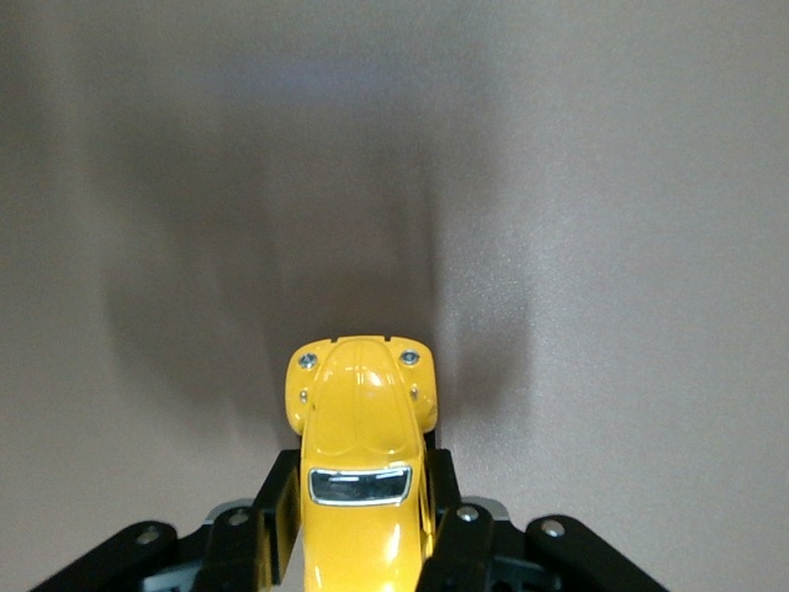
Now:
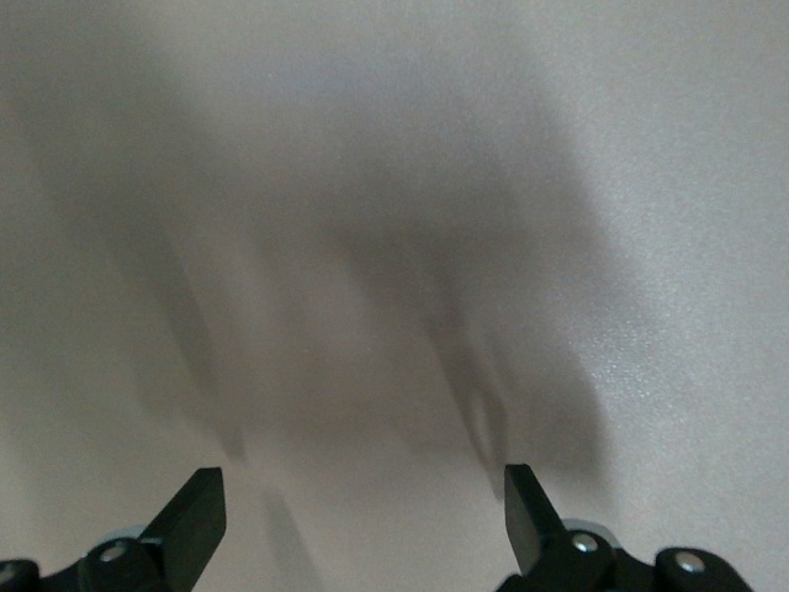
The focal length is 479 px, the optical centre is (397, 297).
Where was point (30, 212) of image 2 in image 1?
[106, 507]
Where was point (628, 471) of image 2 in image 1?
out of view
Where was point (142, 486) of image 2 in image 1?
out of view
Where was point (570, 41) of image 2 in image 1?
[589, 435]
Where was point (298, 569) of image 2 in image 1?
out of view
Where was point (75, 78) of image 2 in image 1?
[161, 408]
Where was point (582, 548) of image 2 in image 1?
on the gripper
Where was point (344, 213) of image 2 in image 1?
hidden
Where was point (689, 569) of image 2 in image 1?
on the gripper
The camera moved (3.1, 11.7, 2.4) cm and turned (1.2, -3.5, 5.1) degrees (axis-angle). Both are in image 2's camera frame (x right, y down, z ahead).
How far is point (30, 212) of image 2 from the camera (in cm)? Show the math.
Match in image 1: (106, 507)
Lens distortion: small
Without the rotation = (106, 507) rotated by (-1.2, 3.5, -5.1) degrees = (162, 535)
Parallax in y = 535 - 212 = 323 px
Pixels from centre = 535 - 297 = 238 px
Depth = (focal length × move down - pixels from centre × move ahead) / parallax = (479 × 11.7 - 238 × 2.4) / 323 = (5604.3 - 571.2) / 323 = 5033.1 / 323 = 15.6 cm
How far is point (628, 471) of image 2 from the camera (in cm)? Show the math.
Match in image 1: out of view, so can't triangulate
Estimated depth ≈ 15.2 cm
